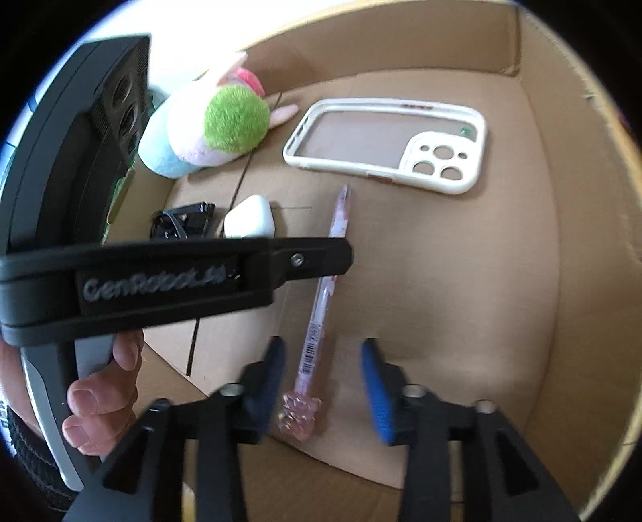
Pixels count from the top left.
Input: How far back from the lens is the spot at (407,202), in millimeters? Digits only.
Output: 140
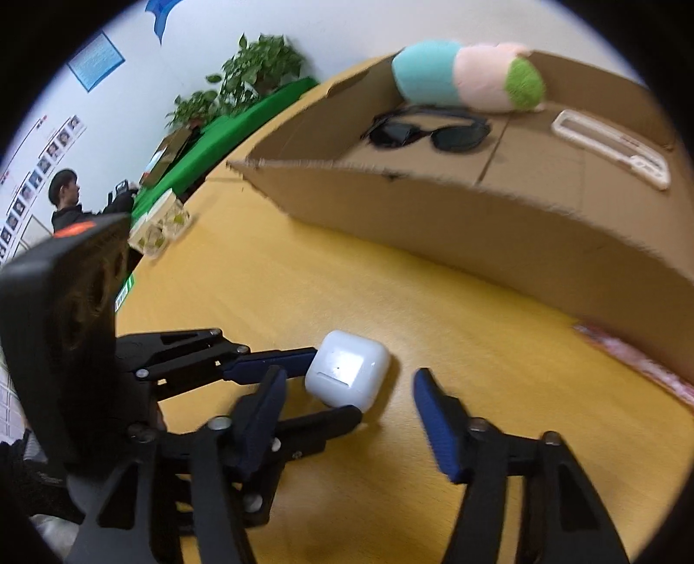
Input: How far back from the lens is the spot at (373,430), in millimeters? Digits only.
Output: 134
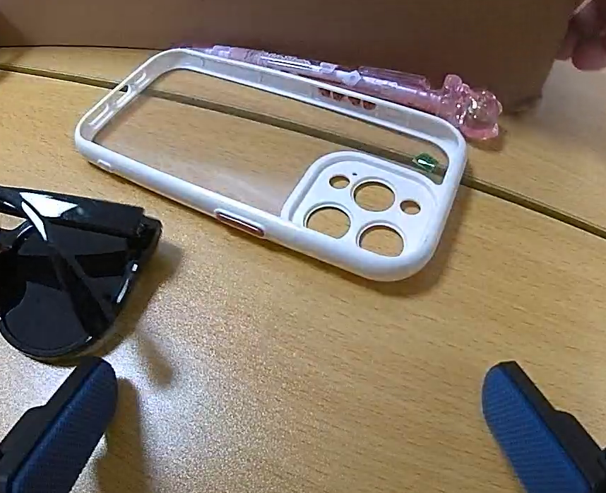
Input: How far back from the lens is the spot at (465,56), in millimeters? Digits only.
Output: 163
